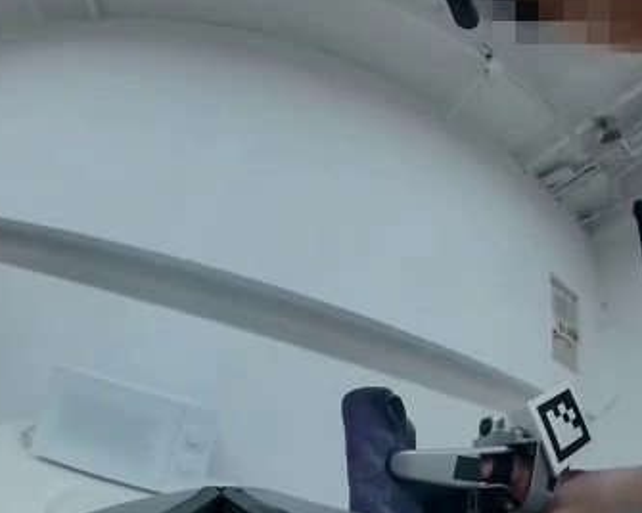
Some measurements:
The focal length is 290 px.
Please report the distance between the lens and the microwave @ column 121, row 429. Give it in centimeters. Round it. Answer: 48 cm
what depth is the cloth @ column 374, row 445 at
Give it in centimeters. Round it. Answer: 23 cm
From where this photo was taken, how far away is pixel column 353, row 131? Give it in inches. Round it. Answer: 63 in
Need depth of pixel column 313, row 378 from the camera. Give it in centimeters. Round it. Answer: 115 cm
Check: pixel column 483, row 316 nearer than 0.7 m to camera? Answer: nope
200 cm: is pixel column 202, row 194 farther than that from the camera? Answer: nope
